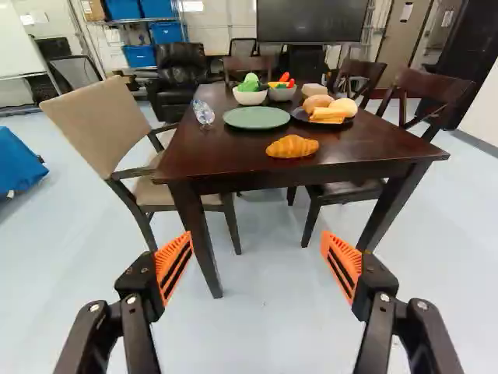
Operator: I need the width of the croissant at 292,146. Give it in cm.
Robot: 6.2cm
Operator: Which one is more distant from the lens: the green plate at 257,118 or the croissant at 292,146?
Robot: the green plate
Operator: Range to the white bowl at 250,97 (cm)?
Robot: 83.7cm
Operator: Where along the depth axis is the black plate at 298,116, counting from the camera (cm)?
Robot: 74.1cm
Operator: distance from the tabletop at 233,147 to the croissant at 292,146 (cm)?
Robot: 16.8cm
